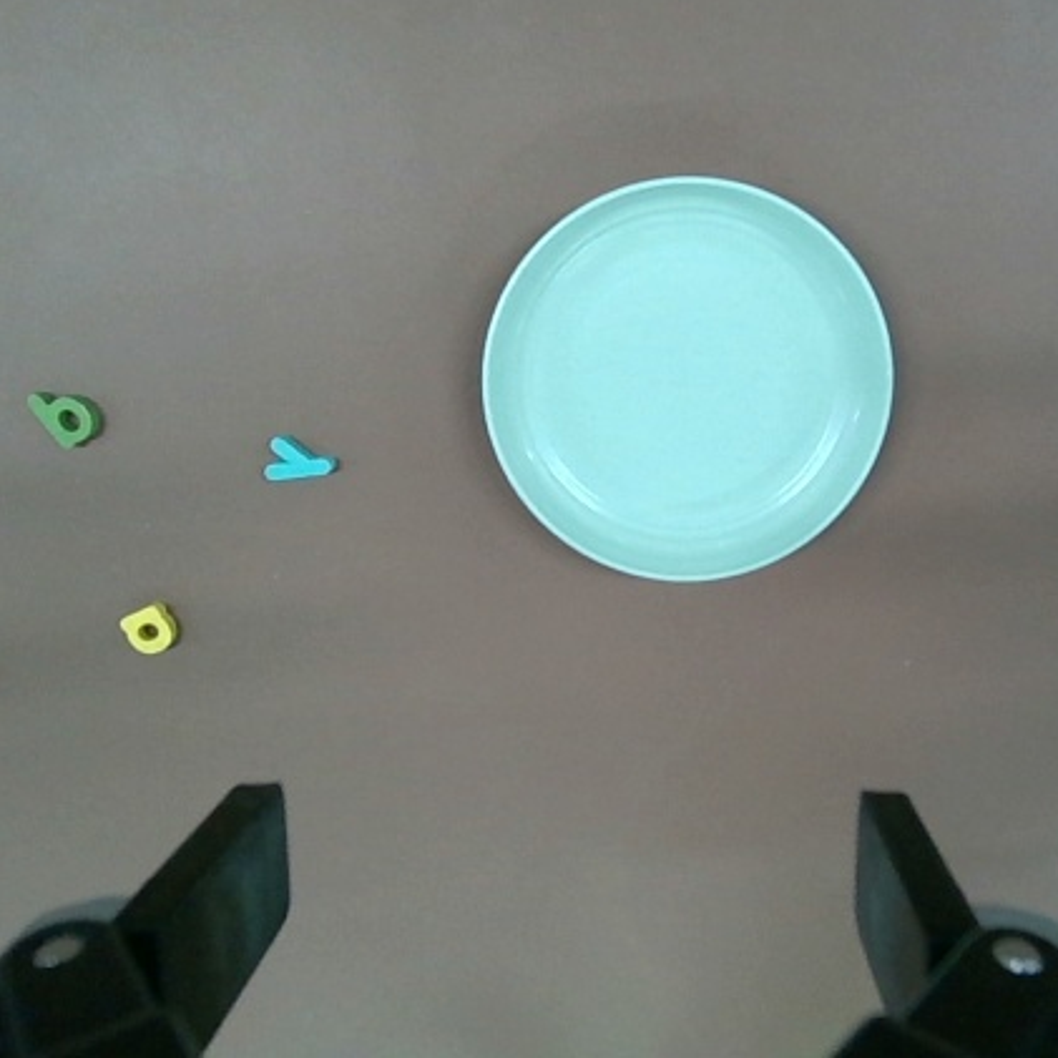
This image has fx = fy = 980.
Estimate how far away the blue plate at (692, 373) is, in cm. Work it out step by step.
True span ≈ 19.8 cm
Opposite edges: (483, 379), (890, 379)
Span in the image = 890 − 483 = 407 px
Distance = focal length × true span ÷ span in the image = 980 × 19.8 ÷ 407 = 47.7 cm
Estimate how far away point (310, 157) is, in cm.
46.9
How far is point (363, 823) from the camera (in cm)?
56.3
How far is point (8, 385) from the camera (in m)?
0.499
